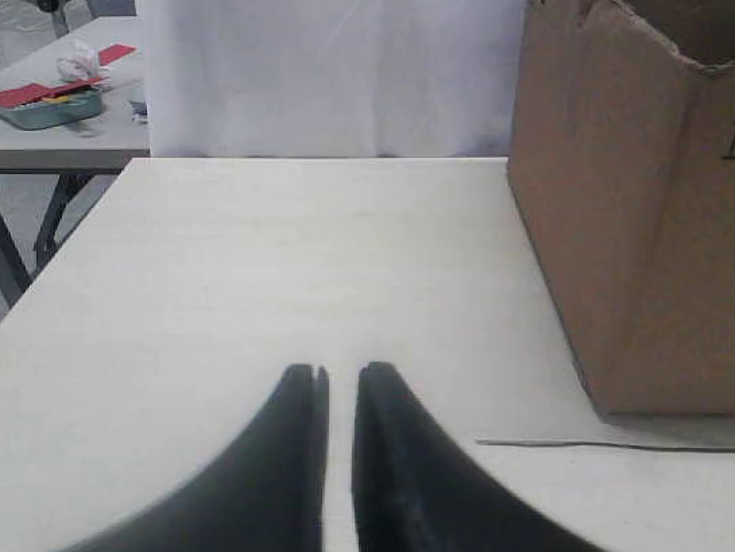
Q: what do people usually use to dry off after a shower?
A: A towel
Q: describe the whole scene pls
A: A white tabletop fills most of the view, with dark gripper fingers at the bottom and an open brown cardboard box on the right. A white sheet hangs behind the table. At the back left, another table holds a greenish tray and some red items.
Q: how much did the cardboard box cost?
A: I can't tell its cost from a photo.
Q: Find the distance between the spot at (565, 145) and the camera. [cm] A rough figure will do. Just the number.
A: 42
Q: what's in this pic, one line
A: A gripper's two dark fingers point out over a mostly bare white table with a brown cardboard box on the right.
